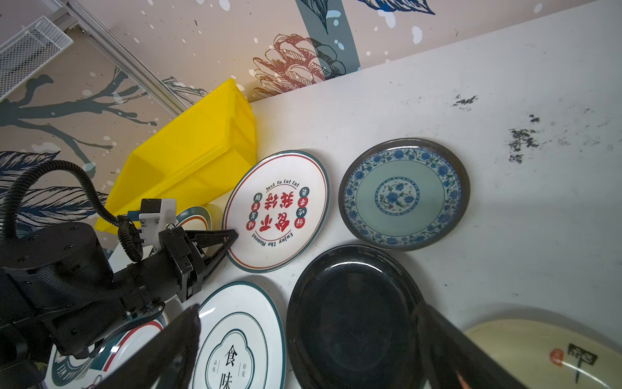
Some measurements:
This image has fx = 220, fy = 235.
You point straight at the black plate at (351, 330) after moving 1.7 inches right and 5.4 inches down.
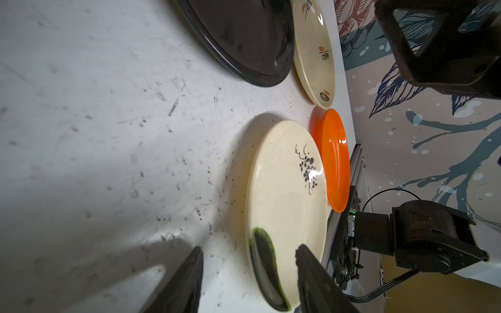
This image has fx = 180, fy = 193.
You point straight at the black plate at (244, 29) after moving 0.2 inches left and 4.2 inches up.
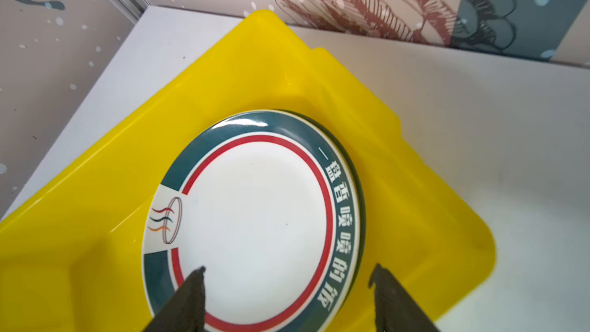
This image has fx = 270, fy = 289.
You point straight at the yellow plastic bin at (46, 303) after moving 9.8 inches left and 7.2 inches down.
